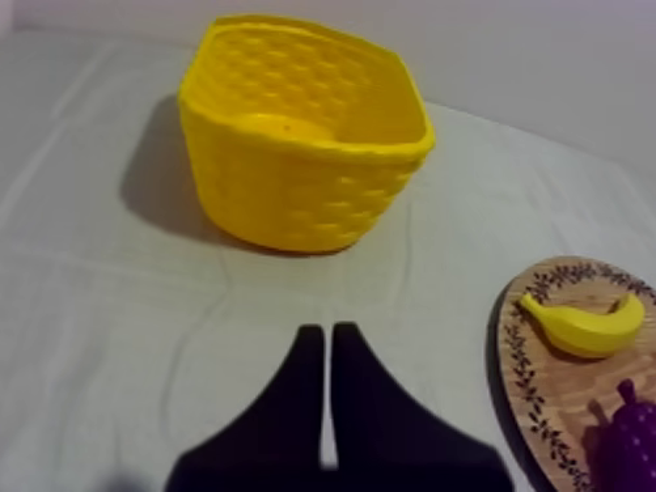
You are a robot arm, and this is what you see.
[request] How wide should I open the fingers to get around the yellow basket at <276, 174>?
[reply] 17.6 cm.
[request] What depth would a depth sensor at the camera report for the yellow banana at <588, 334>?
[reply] 37.4 cm.
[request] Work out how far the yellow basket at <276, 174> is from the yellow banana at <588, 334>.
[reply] 28.2 cm.
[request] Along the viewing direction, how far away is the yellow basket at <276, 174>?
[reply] 33.3 cm.
